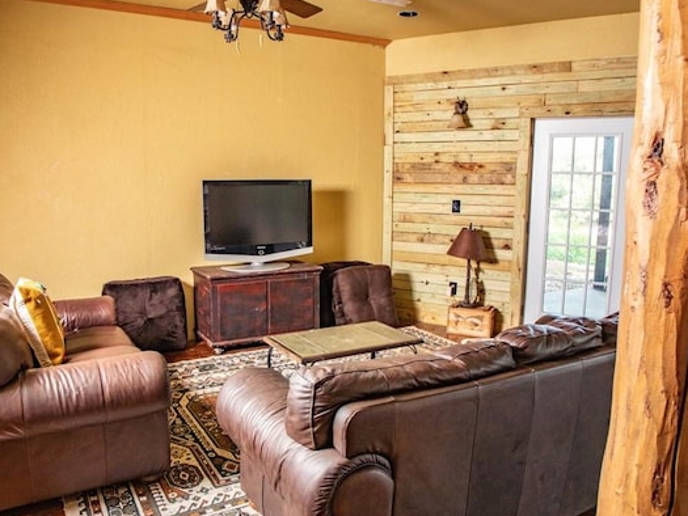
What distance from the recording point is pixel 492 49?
17.7ft

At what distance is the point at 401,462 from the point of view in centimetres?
192

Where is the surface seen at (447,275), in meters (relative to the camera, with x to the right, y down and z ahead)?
(1.00, 0.17, 5.83)

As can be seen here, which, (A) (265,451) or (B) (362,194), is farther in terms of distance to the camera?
(B) (362,194)

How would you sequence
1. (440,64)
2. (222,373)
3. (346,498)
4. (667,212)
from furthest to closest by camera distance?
(440,64)
(222,373)
(346,498)
(667,212)

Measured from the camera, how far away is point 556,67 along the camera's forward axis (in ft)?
16.8

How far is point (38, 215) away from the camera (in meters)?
4.45

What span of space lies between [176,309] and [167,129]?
1.47 metres

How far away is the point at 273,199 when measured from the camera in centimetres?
506

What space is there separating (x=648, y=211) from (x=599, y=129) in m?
3.89

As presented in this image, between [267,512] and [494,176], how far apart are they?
390 cm

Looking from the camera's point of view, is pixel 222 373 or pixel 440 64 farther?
pixel 440 64

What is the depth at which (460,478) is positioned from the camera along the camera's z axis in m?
2.06

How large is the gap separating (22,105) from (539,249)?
171 inches

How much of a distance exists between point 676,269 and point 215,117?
4.24 meters

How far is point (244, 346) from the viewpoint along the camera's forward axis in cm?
491

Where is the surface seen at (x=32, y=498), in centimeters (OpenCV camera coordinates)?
(-133, 103, 254)

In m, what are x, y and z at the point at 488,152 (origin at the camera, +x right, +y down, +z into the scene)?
(1.31, -0.96, 5.49)

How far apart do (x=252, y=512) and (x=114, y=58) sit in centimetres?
359

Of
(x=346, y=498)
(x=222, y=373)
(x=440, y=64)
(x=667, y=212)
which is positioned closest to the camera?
(x=667, y=212)

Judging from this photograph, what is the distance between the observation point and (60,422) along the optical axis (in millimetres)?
2488

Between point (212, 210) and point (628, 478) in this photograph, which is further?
point (212, 210)

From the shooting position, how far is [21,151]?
4340 millimetres
